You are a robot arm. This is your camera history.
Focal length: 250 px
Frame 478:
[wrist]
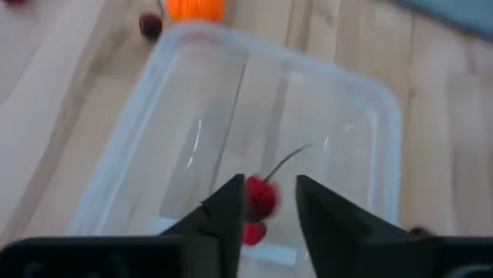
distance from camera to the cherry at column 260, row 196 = 12.2 centimetres
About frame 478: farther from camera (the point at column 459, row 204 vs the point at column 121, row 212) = The point at column 459, row 204
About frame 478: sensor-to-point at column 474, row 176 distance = 24.6 centimetres
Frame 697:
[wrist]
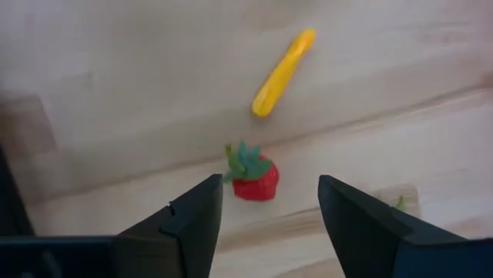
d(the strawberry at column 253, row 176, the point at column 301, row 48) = 9.0 centimetres
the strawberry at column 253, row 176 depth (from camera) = 16.5 centimetres
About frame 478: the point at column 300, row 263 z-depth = 19.3 centimetres
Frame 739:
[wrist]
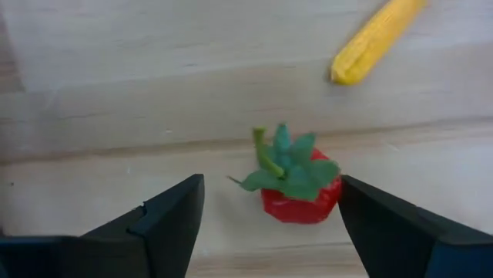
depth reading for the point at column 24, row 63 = 10.8 centimetres
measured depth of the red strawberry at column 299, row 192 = 9.1 centimetres
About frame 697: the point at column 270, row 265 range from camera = 19.0 centimetres
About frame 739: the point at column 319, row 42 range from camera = 10.3 centimetres
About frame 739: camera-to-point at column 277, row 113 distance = 11.0 centimetres
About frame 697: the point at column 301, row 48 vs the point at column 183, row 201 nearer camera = The point at column 183, row 201
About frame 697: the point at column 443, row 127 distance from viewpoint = 18.7 centimetres
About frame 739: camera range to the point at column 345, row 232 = 12.2 centimetres
